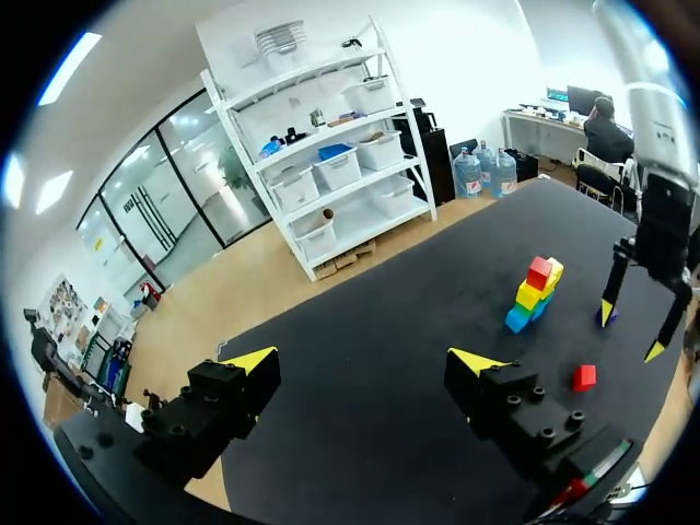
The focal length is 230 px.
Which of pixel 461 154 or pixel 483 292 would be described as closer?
pixel 483 292

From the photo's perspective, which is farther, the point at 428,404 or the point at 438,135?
the point at 438,135

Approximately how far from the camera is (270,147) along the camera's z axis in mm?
1188

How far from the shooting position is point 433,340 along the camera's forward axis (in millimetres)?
347

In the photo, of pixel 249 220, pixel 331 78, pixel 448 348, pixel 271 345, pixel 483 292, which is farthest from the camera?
pixel 249 220

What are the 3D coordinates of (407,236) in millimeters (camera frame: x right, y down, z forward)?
(354, -234, 1718)

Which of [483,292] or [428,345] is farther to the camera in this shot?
[483,292]

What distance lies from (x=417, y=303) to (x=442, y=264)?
11.2 cm

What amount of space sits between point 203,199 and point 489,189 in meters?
3.210

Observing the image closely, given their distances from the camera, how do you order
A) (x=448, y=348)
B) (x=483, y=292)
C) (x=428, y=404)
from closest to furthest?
(x=428, y=404) → (x=448, y=348) → (x=483, y=292)

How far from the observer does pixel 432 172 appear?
1.705 m

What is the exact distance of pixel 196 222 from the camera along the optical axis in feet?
7.975

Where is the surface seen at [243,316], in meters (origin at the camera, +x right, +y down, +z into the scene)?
(-0.929, 0.389, 1.628)

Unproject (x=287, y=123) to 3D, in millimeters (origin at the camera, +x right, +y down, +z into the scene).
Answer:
(-553, -1085, 1421)

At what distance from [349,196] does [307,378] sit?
1.749 m

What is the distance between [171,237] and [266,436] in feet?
10.697

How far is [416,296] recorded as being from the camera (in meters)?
0.426

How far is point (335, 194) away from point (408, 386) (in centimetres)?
130.0

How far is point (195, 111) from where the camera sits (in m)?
1.688

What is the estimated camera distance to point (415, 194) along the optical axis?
6.124ft

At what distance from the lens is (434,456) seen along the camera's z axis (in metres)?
0.211

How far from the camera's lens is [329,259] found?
1.719 meters

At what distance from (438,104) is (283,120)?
4.419 feet
